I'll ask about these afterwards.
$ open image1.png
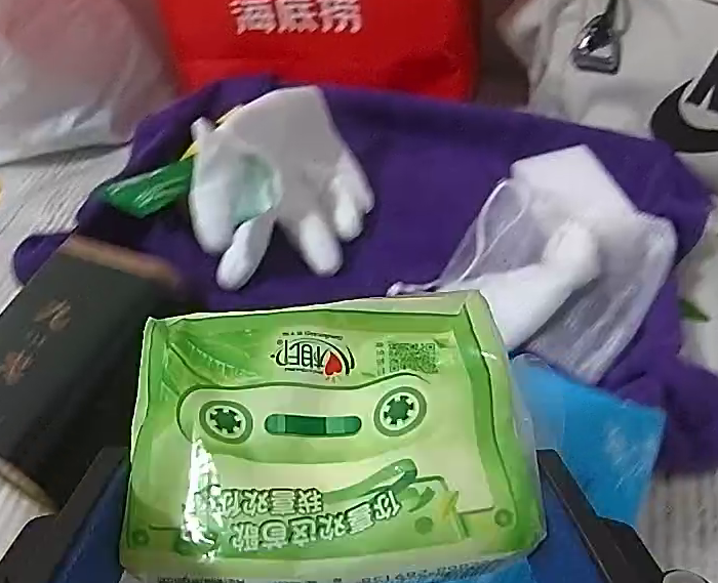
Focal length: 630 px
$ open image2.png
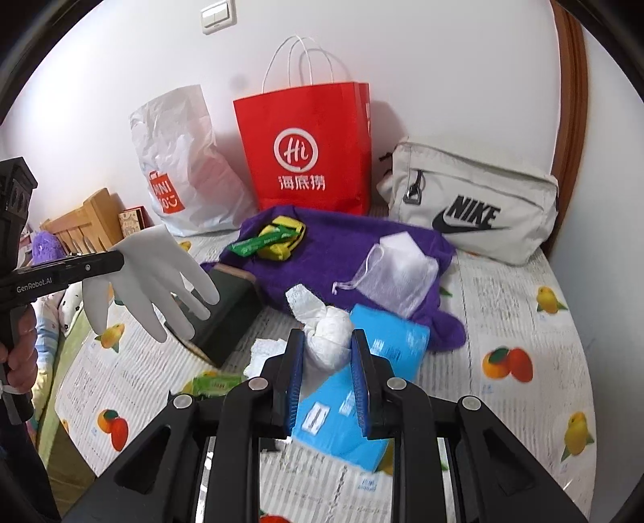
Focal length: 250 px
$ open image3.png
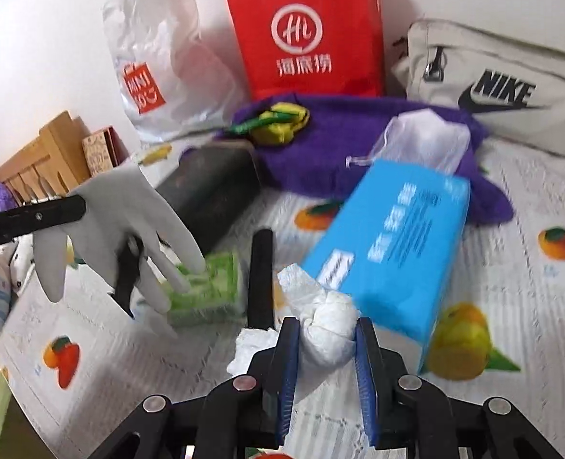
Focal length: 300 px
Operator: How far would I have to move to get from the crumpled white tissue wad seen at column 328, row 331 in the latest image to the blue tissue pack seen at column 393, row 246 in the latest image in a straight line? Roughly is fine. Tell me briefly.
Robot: Around 9 cm, point to point.
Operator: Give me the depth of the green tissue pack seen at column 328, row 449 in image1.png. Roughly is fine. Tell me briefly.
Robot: Somewhere near 11 cm.
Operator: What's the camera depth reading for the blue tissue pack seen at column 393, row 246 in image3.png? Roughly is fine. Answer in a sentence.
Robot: The blue tissue pack seen at column 393, row 246 in image3.png sits about 17 cm away.
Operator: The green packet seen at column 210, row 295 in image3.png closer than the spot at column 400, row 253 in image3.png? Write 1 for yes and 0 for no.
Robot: 0
